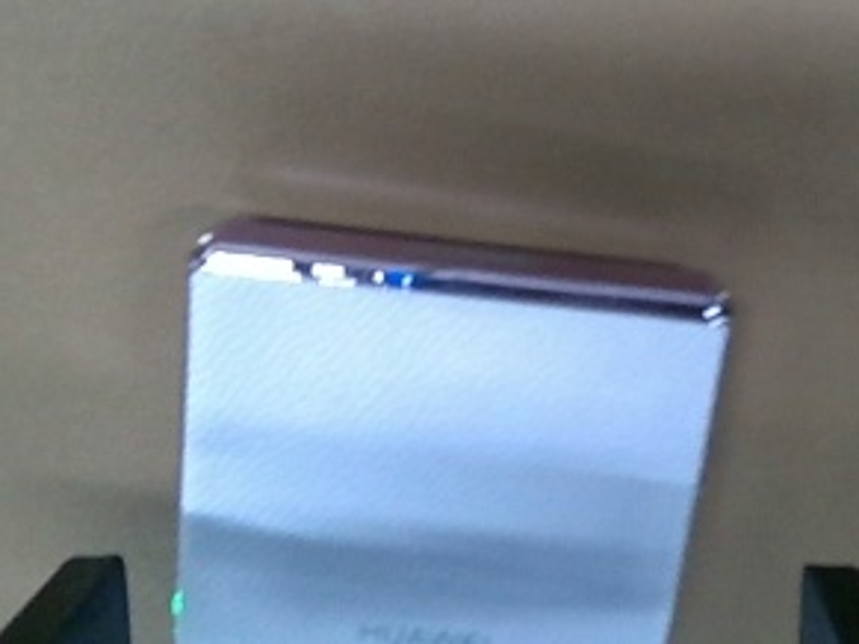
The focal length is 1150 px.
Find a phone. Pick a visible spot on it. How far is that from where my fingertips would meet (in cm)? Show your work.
Where the fingertips would meet: pixel (475, 592), depth: about 16.4 cm
Phone: pixel (447, 438), depth: about 16.0 cm
Ahead = object depth - fingertip depth = 16.0 - 16.4 = -0.4 cm
Right of the fingertips: about -0.4 cm
Down from the fingertips: about -2.3 cm
Straight-line distance = sqrt(ahead^2 + right^2 + down^2) = sqrt((-0.4)^2 + (-0.4)^2 + (-2.3)^2) = 2.4 cm
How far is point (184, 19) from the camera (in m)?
0.160
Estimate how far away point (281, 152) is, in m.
0.166
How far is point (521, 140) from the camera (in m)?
0.165
